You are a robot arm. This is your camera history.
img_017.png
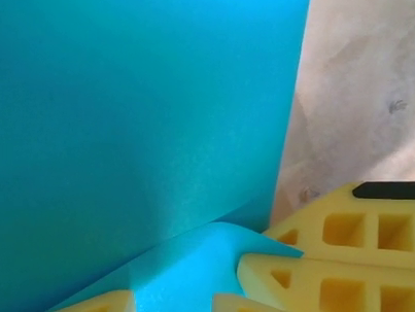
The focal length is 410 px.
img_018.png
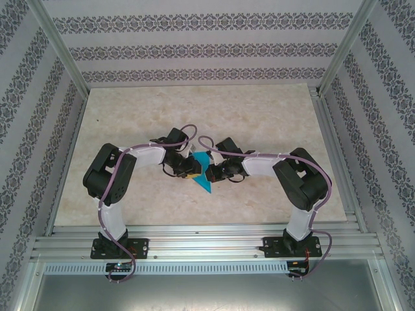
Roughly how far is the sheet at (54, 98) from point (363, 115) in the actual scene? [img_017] 11.0cm
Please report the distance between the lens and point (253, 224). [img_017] 12.0cm
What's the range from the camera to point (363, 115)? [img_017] 14.3cm
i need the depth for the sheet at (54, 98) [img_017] 6.6cm
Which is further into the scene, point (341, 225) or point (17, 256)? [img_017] point (341, 225)
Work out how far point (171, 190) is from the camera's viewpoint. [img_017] 9.4cm
